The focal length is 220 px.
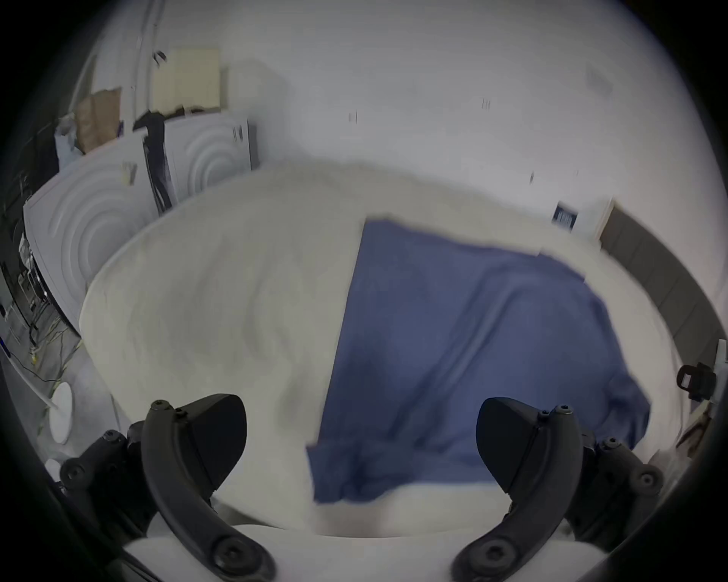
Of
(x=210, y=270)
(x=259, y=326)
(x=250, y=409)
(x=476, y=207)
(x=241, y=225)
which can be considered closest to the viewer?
(x=250, y=409)

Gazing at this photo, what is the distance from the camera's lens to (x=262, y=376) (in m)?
0.203

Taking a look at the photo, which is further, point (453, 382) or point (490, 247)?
point (490, 247)

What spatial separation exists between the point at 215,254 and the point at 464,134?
3.703ft

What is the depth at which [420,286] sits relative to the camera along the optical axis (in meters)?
0.326

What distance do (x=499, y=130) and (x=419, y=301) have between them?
107.4 centimetres

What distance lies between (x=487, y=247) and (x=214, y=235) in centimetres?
61.8

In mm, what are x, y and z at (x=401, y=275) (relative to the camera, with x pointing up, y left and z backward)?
(27, -59, -340)

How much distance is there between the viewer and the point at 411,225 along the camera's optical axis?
1.561ft

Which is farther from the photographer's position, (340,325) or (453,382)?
(340,325)

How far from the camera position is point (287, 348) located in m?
0.231

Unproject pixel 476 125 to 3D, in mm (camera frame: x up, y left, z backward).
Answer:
(806, -541, -742)

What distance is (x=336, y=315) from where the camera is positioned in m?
0.272

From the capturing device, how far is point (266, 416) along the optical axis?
0.174 m

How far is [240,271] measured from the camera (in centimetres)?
31.3

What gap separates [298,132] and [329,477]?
4.576 feet

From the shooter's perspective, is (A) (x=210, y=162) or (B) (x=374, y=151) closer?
(A) (x=210, y=162)

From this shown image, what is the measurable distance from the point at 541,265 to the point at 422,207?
1.202ft

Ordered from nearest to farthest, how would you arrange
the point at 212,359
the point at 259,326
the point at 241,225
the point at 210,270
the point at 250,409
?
1. the point at 250,409
2. the point at 212,359
3. the point at 259,326
4. the point at 210,270
5. the point at 241,225

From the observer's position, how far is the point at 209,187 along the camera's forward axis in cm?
79.1

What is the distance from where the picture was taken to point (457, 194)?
792mm

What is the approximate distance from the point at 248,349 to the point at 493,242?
56.8 cm

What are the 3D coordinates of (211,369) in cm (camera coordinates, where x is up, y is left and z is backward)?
(-8.8, 17.3, -19.6)
